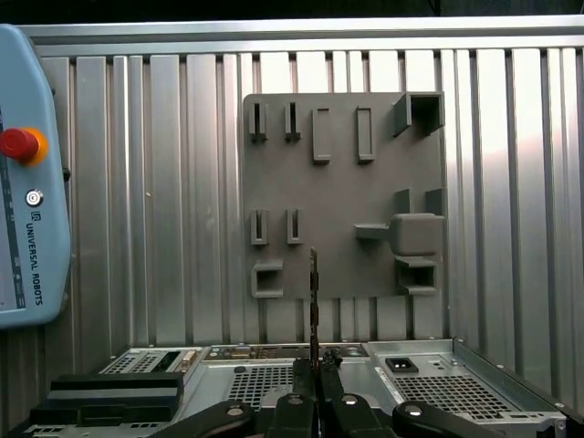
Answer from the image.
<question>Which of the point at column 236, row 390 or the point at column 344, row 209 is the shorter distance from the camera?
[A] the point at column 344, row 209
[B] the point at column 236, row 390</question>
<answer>[B] the point at column 236, row 390</answer>
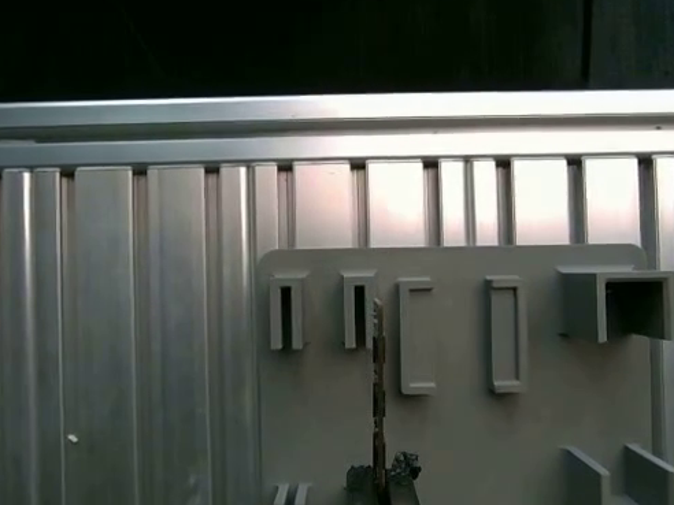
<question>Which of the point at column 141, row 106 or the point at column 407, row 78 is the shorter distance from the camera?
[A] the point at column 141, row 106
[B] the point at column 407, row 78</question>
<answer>[A] the point at column 141, row 106</answer>
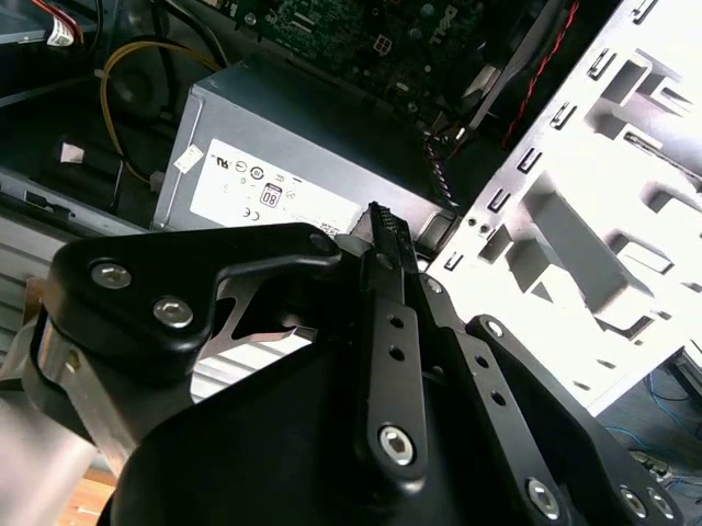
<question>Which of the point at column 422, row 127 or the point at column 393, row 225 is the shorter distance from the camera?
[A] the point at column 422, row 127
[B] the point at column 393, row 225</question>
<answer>[B] the point at column 393, row 225</answer>
